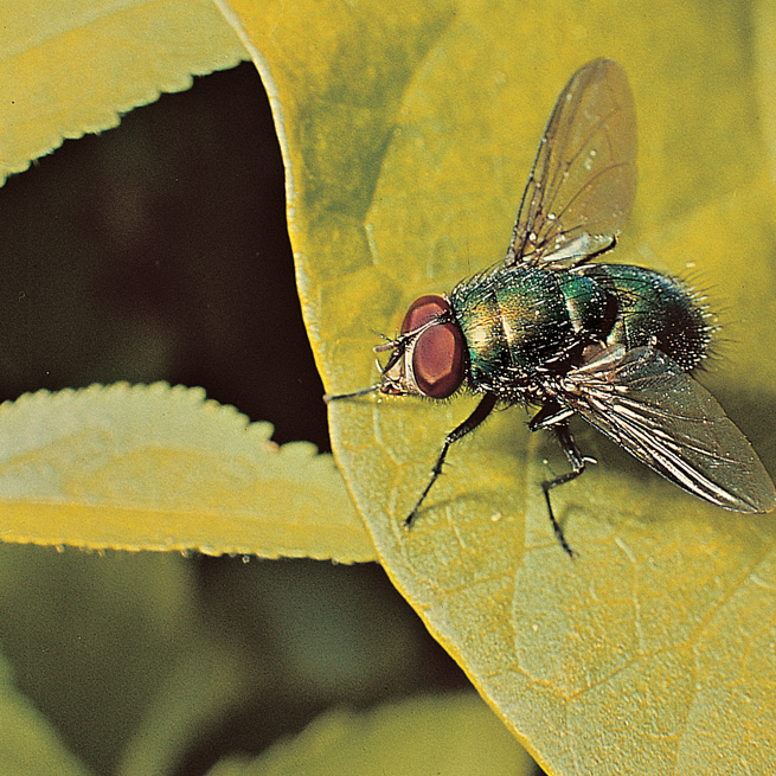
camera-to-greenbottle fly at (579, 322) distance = 43 millimeters
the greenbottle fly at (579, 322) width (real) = 11 millimeters
